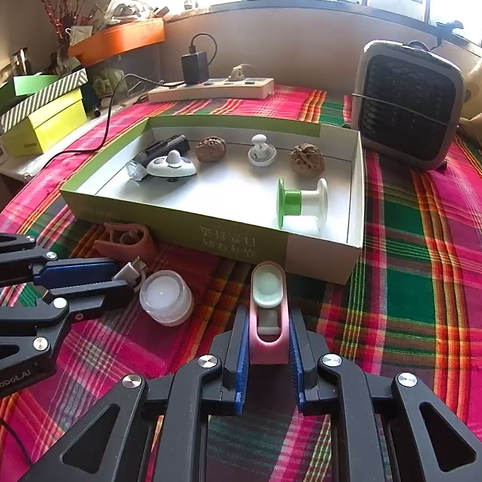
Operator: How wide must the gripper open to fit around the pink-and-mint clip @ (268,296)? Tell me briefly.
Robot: Just about 18 millimeters.
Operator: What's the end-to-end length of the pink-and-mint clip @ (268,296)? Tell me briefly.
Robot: 50 millimeters or so.
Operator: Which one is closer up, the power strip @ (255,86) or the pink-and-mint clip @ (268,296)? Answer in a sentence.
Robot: The pink-and-mint clip is nearer.
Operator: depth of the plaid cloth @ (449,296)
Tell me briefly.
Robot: About 134 millimeters from the camera.
